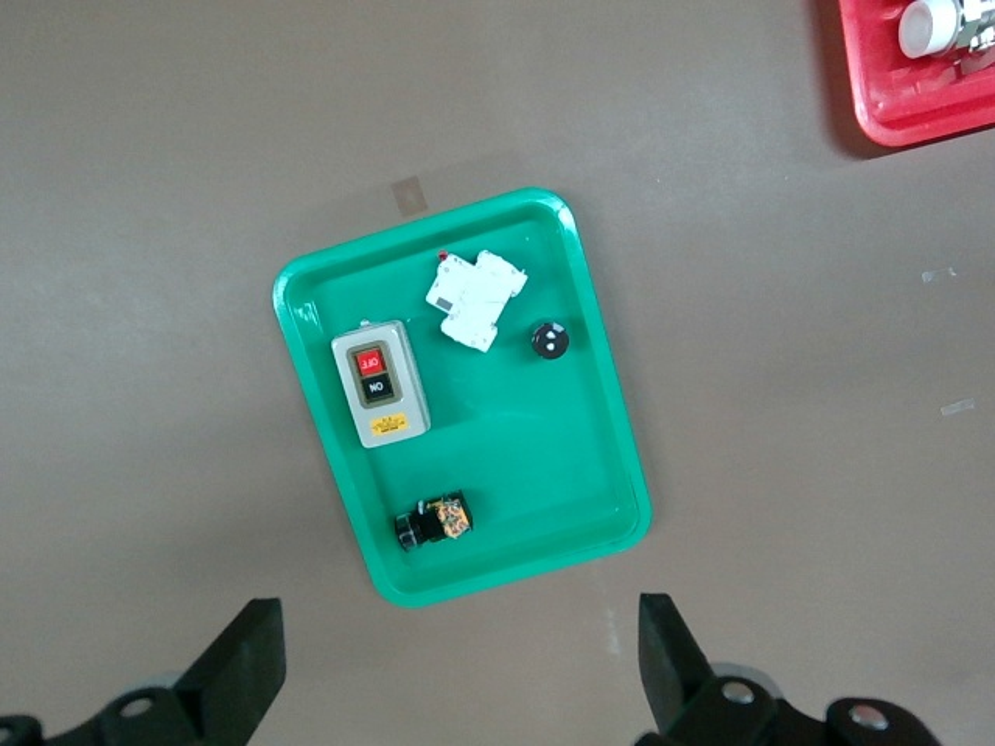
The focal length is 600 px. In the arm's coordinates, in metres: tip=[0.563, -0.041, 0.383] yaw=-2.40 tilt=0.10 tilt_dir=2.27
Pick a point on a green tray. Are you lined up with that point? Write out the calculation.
Green tray: at (530, 434)
Going straight down, the gripper lands at: (492, 369)
Gap right in the image ≈ 0.034 m
Gap up in the image ≈ -0.062 m
Image right, in the arm's axes = (cos(yaw), sin(yaw)) = (cos(-2.40), sin(-2.40)) = (-0.737, -0.675)
Image up, in the arm's axes = (-sin(yaw), cos(yaw)) = (0.675, -0.737)
Move = gap right × image right + gap up × image up = 0.034 × (-0.737, -0.675) + (-0.062) × (0.675, -0.737) = (-0.067, 0.023) m
New position = tip + move = (0.563, -0.041) + (-0.067, 0.023) = (0.496, -0.018) m
Distance to move = √((-0.067)² + 0.023²) = 0.071 m
Lined up (within 0.02 m)? 0.071 ≥ 0.02, so no
